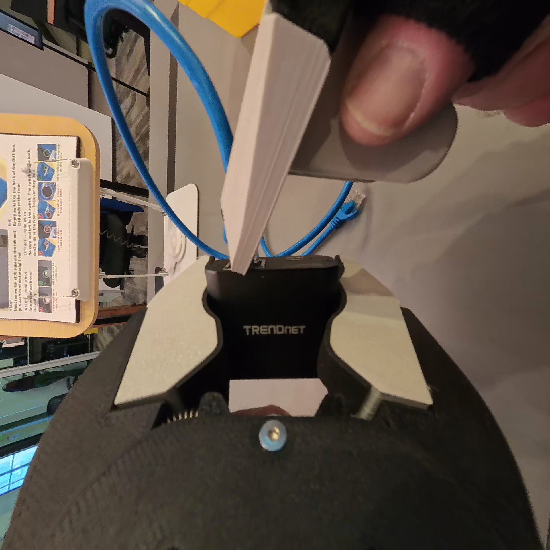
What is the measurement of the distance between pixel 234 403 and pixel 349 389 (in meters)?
0.353

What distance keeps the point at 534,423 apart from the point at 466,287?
88 mm

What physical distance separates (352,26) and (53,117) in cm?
49.8

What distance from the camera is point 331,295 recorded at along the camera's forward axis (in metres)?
0.091

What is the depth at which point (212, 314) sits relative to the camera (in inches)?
3.36

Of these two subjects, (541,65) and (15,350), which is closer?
(541,65)

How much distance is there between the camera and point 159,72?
0.580 meters

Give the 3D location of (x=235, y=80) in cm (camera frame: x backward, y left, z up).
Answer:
(-35.3, 6.1, 29.7)

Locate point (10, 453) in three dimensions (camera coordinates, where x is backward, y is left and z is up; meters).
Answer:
(-3.830, 4.391, -2.955)

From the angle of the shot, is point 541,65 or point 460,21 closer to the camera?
point 460,21

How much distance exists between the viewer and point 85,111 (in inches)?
144.04

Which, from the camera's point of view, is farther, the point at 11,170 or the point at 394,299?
the point at 11,170

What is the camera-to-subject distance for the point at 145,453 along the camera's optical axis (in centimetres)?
4.6

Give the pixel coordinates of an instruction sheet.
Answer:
(44, 226)

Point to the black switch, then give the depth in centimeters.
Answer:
(273, 327), 9.4 centimeters

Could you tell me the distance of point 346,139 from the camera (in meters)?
0.062

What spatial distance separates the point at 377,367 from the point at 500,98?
0.098m

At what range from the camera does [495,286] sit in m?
0.152

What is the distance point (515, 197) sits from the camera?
145 mm
